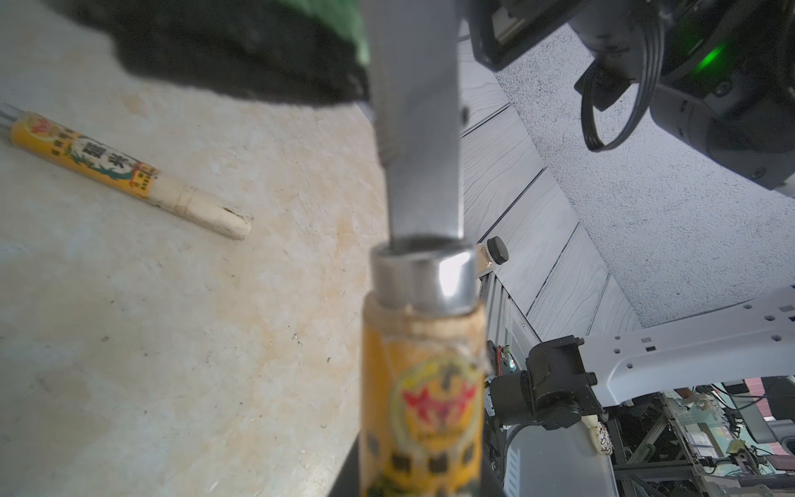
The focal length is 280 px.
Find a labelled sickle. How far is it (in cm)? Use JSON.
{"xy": [86, 158], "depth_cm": 17.2}
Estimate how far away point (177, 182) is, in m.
0.203
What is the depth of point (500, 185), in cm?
57.6
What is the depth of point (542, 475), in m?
0.446
